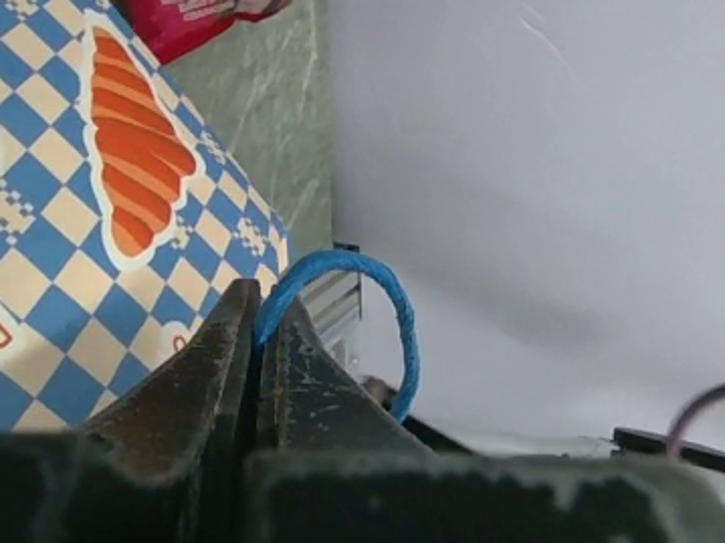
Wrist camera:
**I'm trying to figure out if the spot at pixel [295, 346] or the spot at pixel [400, 116] is closer to the camera. Which?**
The spot at pixel [295, 346] is the nearer one.

**distance from camera to the spot at pixel [267, 309]? No need to be exact.**
Roughly 125 millimeters.

**Camera distance of the spot at pixel [497, 309]? No need to be exact.**
897 millimeters, roughly.

**How far is the spot at pixel [689, 146] from where the picture was taken? No need to be exact.**
It's about 751 millimeters away.

**depth of the spot at pixel [685, 33]
No need to be exact.**
Approximately 712 millimeters.

**How far back from the lens is the spot at pixel [677, 229]? No need to be exact.**
Close to 787 millimeters.

**how far the spot at pixel [685, 33] from the spot at pixel [497, 309]
No need to be exact.**
Straight line: 345 millimeters.

**what is distance between the spot at pixel [689, 146] and the spot at pixel [267, 309]
No need to be exact.**
roughly 714 millimeters

